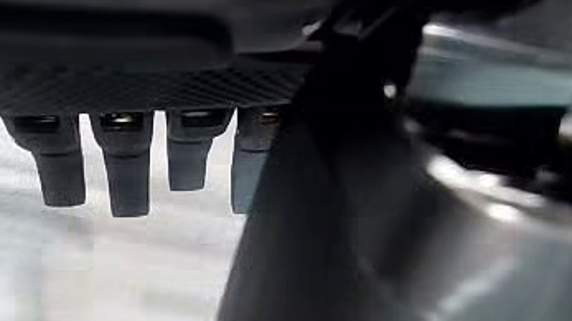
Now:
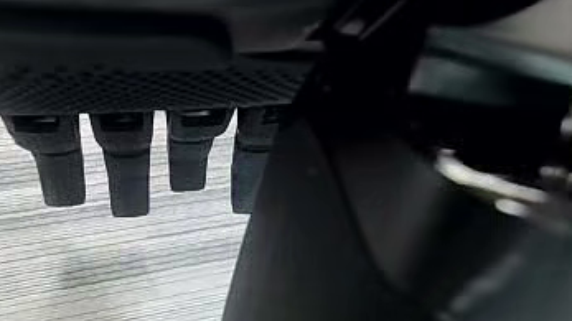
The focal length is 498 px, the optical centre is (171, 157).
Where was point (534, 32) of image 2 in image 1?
moved
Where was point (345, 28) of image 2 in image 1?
on the gripper
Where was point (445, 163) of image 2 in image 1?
on the gripper
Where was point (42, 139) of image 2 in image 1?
on the gripper
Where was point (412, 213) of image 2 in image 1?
on the gripper
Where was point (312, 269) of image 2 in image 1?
on the gripper
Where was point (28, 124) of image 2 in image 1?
on the gripper
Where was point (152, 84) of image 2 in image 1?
on the gripper
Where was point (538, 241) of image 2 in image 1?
on the gripper
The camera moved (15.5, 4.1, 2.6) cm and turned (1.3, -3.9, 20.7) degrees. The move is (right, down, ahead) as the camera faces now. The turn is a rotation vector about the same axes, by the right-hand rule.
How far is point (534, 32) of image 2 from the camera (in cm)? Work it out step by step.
In image 1: it moved, so can't triangulate
Depth ≈ 5.4 cm
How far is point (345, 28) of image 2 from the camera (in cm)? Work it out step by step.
In image 1: it moves with the camera, so can't triangulate
Depth ≈ 6.3 cm
